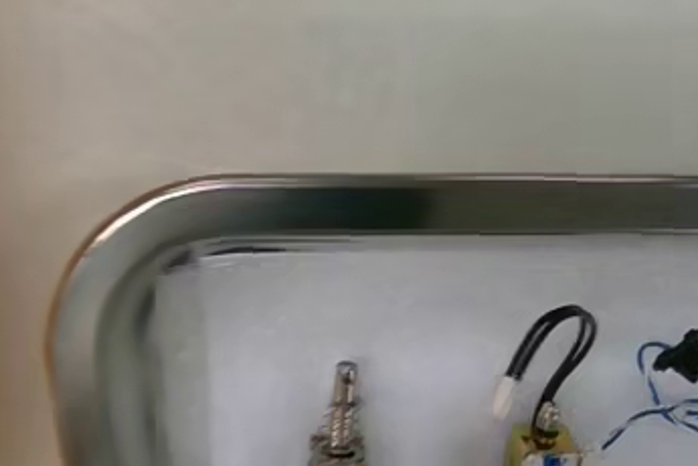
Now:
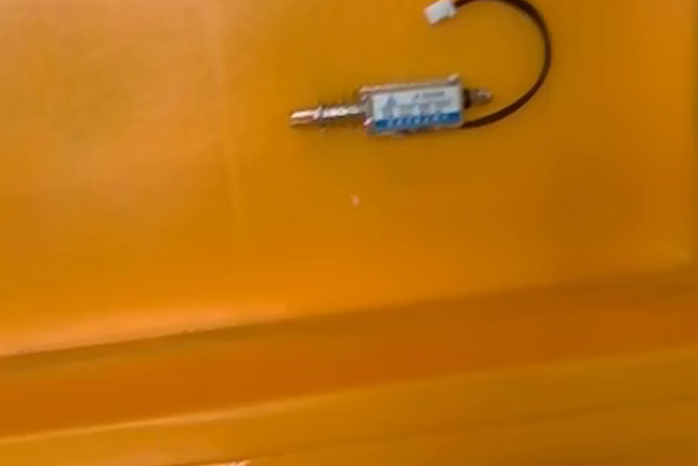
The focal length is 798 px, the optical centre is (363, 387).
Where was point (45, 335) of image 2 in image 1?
out of view
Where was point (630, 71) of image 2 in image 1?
out of view
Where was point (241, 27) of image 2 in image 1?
out of view
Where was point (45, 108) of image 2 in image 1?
out of view
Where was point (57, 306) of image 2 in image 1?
out of view
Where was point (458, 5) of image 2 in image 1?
out of view
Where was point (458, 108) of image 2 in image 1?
out of view
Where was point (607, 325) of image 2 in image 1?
out of view
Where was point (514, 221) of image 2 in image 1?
out of view
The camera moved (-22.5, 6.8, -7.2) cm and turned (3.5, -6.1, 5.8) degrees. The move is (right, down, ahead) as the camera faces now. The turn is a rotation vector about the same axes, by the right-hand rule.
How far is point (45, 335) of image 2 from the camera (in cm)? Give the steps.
Same point in image 1: out of view, so can't triangulate
Depth ≈ 26.7 cm
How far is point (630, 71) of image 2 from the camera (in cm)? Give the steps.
Same point in image 1: out of view, so can't triangulate
Depth ≈ 25.0 cm
